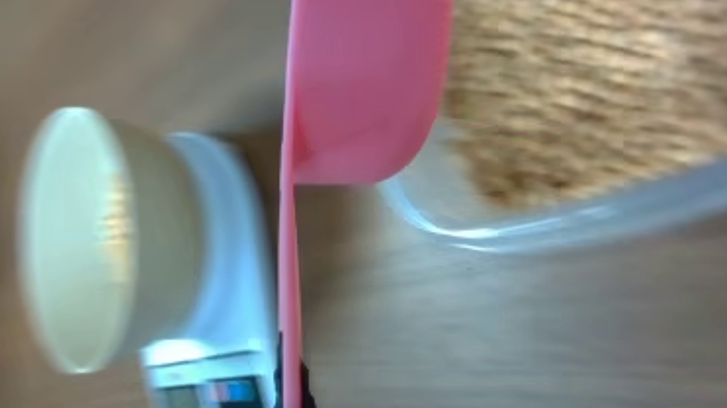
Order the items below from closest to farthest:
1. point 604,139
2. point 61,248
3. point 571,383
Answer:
point 604,139, point 571,383, point 61,248

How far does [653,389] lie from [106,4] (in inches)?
21.89

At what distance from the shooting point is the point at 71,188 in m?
0.445

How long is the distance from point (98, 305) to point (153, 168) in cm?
14.9

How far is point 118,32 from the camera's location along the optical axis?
1.867 ft

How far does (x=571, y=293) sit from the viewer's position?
0.267 meters

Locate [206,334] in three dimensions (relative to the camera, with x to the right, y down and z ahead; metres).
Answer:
(-0.106, 0.088, 0.416)

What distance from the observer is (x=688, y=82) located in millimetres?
205

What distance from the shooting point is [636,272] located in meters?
0.249

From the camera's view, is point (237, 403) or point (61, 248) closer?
point (237, 403)

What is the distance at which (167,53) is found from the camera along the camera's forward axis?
0.503m

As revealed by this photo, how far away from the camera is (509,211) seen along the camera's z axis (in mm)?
224

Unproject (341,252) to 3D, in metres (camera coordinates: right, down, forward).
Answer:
(-0.014, 0.028, 0.361)

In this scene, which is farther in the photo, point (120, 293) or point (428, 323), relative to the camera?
point (120, 293)

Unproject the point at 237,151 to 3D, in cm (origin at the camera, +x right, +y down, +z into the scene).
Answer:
(-8.8, -3.6, 43.3)

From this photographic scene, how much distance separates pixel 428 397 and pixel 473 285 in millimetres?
63

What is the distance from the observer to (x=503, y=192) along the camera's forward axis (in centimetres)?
23.3

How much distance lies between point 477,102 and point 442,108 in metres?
0.015

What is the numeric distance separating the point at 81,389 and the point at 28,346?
0.175 metres

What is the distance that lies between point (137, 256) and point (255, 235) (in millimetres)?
84

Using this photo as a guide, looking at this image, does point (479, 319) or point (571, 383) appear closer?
point (571, 383)

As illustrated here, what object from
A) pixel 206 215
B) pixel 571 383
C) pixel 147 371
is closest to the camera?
pixel 571 383

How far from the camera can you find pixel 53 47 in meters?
0.685
